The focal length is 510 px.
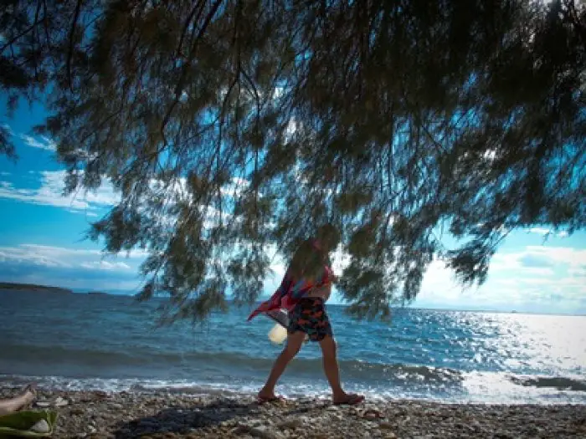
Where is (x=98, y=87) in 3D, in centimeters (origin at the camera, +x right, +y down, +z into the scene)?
(-137, -93, 362)

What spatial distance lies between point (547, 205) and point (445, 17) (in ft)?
4.71

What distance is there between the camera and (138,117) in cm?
341

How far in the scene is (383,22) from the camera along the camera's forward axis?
2551 mm

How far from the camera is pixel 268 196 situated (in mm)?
3137

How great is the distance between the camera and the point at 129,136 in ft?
12.4

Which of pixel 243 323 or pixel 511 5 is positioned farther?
pixel 243 323

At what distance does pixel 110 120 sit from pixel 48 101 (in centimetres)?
49

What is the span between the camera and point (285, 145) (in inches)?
120

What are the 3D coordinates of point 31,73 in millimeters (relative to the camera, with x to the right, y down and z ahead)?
(-1845, -1033, 3631)

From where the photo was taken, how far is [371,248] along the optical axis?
2.91 meters

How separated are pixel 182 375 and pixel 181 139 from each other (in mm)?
5874

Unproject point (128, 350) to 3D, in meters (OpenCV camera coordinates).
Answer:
(-3.39, 2.71, 10.60)

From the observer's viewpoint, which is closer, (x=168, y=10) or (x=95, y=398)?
(x=168, y=10)

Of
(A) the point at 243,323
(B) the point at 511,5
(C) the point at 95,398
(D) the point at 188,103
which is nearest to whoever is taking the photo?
(B) the point at 511,5

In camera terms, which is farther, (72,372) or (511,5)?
(72,372)

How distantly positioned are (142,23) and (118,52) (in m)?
0.55

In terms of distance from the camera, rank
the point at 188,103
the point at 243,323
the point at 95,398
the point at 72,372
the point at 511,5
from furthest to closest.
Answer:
the point at 243,323 → the point at 72,372 → the point at 95,398 → the point at 188,103 → the point at 511,5

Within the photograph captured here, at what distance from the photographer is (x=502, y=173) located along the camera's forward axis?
3.13 meters

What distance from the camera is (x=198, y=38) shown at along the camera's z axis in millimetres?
2934

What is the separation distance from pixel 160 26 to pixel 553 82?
2088 mm

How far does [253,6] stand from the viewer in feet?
10.1

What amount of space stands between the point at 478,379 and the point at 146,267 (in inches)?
361
